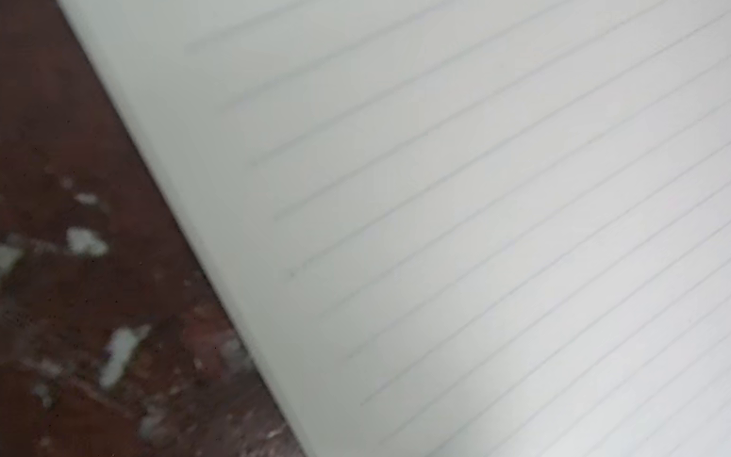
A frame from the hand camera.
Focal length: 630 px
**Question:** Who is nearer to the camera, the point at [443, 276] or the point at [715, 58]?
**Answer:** the point at [443, 276]

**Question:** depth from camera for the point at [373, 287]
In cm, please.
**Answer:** approximately 10.6 centimeters

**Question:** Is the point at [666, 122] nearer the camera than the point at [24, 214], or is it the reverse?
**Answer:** the point at [24, 214]

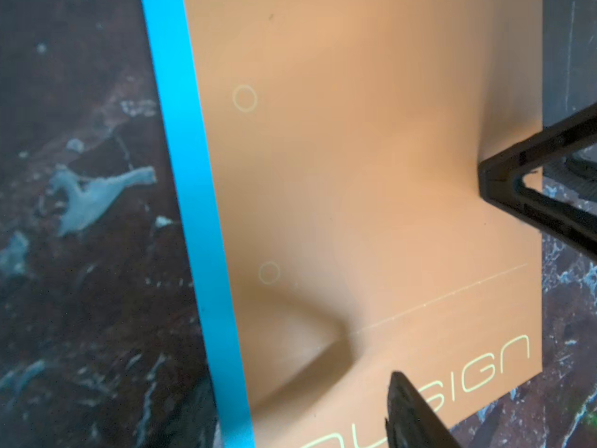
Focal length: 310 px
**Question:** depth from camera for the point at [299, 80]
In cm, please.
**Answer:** approximately 9.3 centimeters

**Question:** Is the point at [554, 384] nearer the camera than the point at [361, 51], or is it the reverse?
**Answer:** the point at [361, 51]

